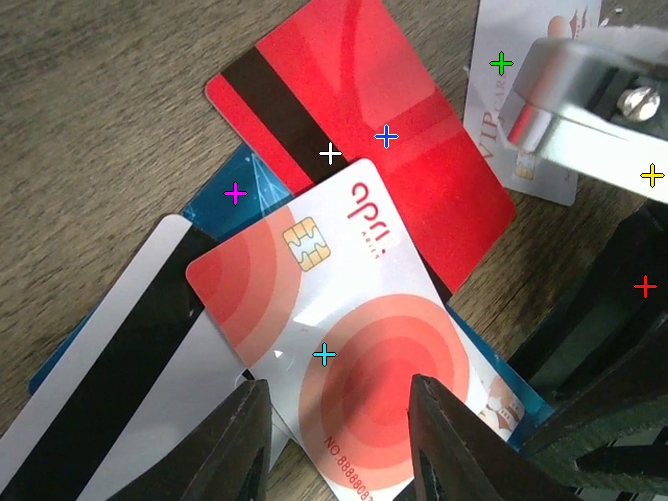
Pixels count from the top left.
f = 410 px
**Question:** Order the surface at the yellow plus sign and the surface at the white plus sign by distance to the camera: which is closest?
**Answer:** the surface at the yellow plus sign

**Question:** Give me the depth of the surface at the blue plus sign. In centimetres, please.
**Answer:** 11.1 cm

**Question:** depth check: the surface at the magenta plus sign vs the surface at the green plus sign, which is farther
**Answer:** the surface at the green plus sign

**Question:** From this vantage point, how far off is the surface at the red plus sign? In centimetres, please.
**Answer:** 12.1 cm

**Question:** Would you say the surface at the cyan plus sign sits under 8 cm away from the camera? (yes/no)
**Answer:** no

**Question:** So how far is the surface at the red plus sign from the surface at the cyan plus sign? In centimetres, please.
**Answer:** 9.8 cm

